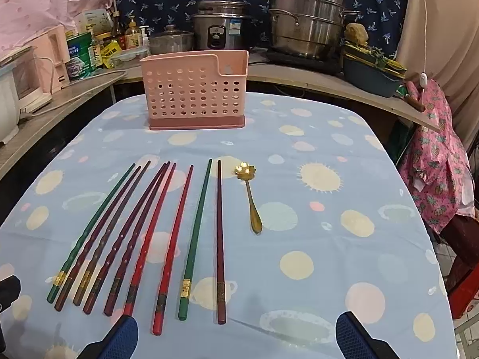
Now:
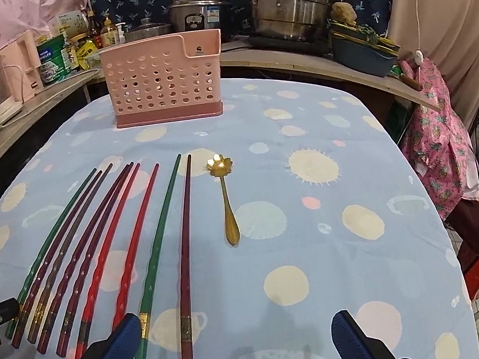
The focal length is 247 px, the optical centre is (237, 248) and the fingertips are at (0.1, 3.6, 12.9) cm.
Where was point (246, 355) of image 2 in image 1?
[266, 314]
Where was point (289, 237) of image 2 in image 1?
[299, 231]
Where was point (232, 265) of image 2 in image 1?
[256, 247]
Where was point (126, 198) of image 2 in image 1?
[166, 191]
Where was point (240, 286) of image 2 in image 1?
[262, 263]
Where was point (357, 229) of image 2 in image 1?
[352, 228]
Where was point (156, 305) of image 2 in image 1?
[196, 274]
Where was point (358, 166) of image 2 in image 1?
[357, 179]
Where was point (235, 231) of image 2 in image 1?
[258, 223]
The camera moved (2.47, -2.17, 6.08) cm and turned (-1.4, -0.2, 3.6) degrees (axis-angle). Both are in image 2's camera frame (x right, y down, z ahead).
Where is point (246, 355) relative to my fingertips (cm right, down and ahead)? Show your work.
In image 1: (266, 314)
Lens distortion: too large to triangulate
Depth ≈ 15.9 cm
Right of the camera ≈ 0.6 cm
Down from the camera ≈ 7.4 cm
From the fingertips = (right, down, depth) - fingertips = (0.6, 7.4, 15.9) - (0.1, 3.6, 12.9) = (0.5, 3.8, 3.0) cm
Between the fingers? no
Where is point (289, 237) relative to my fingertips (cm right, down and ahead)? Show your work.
In image 1: (299, 231)
Lens distortion: too large to triangulate
Depth ≈ 21.4 cm
Right of the camera = (x - centre x) * depth / focal length = (289 - 237) * 21.4 / 247 = 4.5 cm
Down from the camera = (y - centre y) * depth / focal length = (237 - 248) * 21.4 / 247 = -1.0 cm
From the fingertips = (right, down, depth) - fingertips = (4.5, -1.0, 21.4) - (0.1, 3.6, 12.9) = (4.4, -4.6, 8.5) cm
Between the fingers? no
